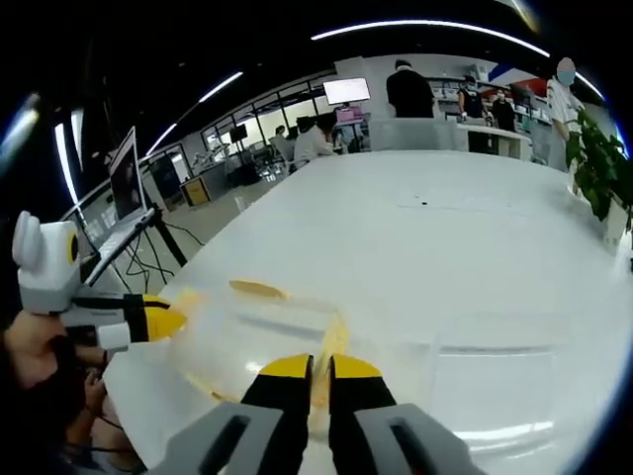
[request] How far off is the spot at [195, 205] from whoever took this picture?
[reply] The camera is 13.1 feet from the spot at [195, 205].
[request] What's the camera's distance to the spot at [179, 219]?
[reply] Roughly 11.8 feet from the viewpoint.
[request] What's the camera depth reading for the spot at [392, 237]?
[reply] The spot at [392, 237] sits about 1.0 feet away.
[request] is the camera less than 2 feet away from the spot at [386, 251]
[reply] Yes.
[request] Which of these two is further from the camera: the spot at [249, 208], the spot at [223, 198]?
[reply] Probably the spot at [223, 198].
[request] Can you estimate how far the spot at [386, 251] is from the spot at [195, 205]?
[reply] Estimated: 15.7 feet.
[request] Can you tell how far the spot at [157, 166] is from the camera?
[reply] Its depth is about 12.3 feet.
